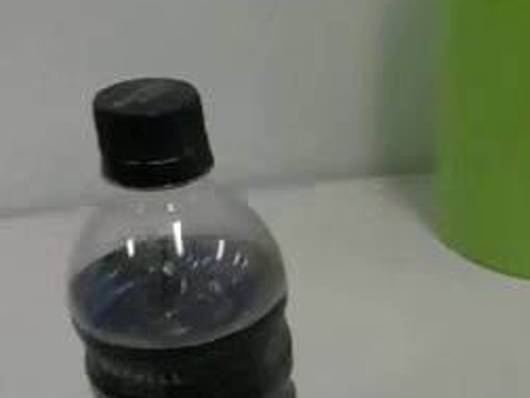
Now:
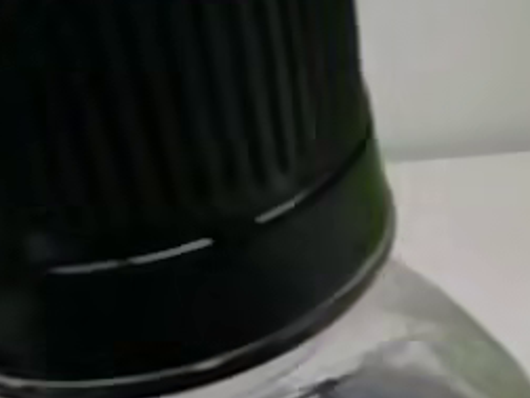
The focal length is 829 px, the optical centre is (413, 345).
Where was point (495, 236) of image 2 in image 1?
[291, 236]
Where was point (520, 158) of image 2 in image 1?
[309, 189]
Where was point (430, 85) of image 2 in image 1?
[243, 141]
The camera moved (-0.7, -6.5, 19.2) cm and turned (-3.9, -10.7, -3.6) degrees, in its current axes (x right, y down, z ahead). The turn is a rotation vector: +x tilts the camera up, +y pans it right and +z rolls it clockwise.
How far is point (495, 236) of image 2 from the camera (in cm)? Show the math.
Match in image 1: (291, 236)
Lens distortion: small
Corrected for the turn = (291, 236) rotated by (3.9, 10.7, 3.6) degrees = (455, 177)
Parallax in y = 177 - 236 = -59 px
Pixels from centre = 177 - 345 = -168 px
Depth = (focal length · move down - pixels from centre · move ahead) / parallax = (829 · (-6.5) - (-168) · 19.2) / (-59) = (-5388.5 - (-3225.6)) / (-59) = -2162.9 / (-59) = 36.7 cm
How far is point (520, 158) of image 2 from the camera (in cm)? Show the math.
Match in image 1: (309, 189)
Lens distortion: small
Corrected for the turn = (309, 189) rotated by (3.9, 10.7, 3.6) degrees = (476, 129)
Parallax in x = 476 - 520 = -44 px
Pixels from centre = 476 - 413 = 63 px
Depth = (focal length · move right - pixels from centre · move ahead) / parallax = (829 · (-0.7) - 63 · 19.2) / (-44) = (-580.3 - 1209.6) / (-44) = -1789.9 / (-44) = 40.7 cm
